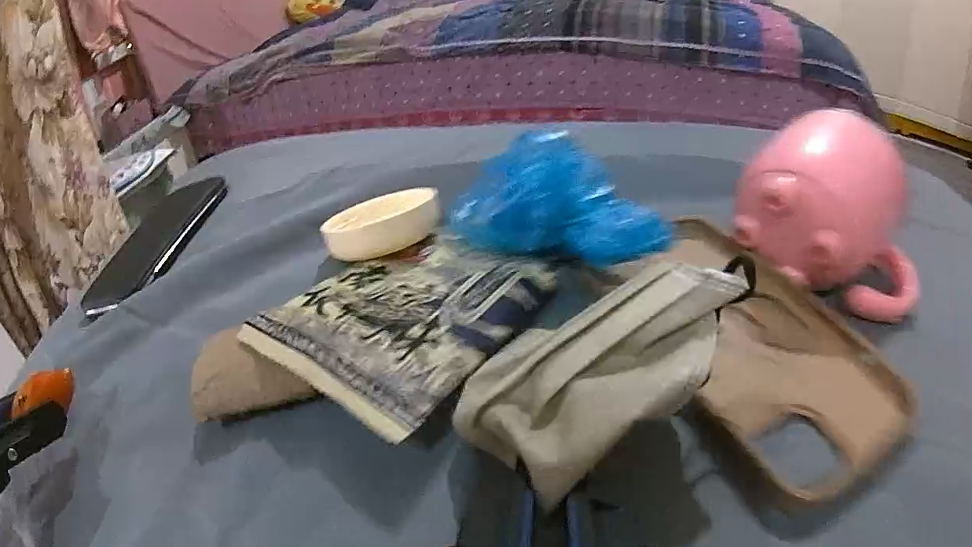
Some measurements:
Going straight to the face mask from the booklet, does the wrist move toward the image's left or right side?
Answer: right
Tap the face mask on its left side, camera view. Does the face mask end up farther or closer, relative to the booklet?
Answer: farther
